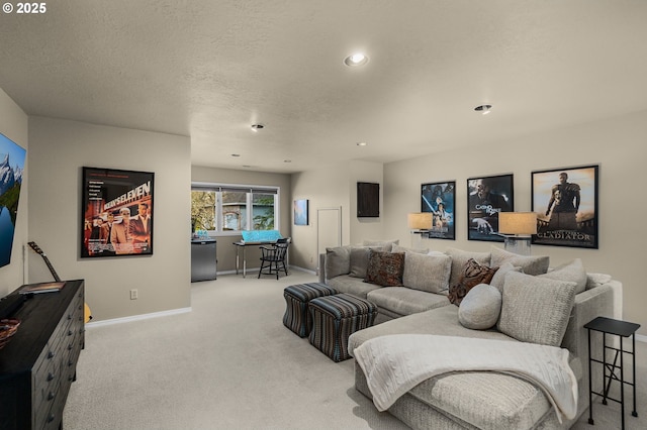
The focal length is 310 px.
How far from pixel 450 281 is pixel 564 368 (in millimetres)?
1754

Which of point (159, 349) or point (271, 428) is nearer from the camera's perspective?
point (271, 428)

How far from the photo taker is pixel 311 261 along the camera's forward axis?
7492 mm

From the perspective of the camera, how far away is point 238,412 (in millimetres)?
2172

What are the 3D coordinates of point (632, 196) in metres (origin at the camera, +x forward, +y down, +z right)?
(3.50, -0.21, 3.48)

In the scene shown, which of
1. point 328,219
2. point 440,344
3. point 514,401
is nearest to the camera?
point 514,401

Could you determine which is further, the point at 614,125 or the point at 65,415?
the point at 614,125

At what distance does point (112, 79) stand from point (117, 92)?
1.00ft

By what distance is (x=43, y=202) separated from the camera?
11.7ft

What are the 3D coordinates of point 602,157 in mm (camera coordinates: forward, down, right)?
(3713, -683, 3330)

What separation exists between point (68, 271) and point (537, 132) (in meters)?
6.24

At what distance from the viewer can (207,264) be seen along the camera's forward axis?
262 inches

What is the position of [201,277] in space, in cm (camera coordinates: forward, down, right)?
(659, 132, -259)

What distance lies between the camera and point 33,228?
3.51 meters

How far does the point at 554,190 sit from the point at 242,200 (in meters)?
6.31

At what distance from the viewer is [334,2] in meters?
1.65

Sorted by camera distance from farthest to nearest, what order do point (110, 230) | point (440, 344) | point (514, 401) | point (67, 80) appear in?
point (110, 230) > point (67, 80) > point (440, 344) > point (514, 401)

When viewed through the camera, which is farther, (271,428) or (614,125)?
(614,125)

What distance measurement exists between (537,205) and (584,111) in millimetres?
1309

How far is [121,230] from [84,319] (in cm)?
112

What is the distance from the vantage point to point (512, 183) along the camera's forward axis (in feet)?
14.8

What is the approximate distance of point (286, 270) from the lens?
7.36 metres

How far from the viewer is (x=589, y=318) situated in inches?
84.8
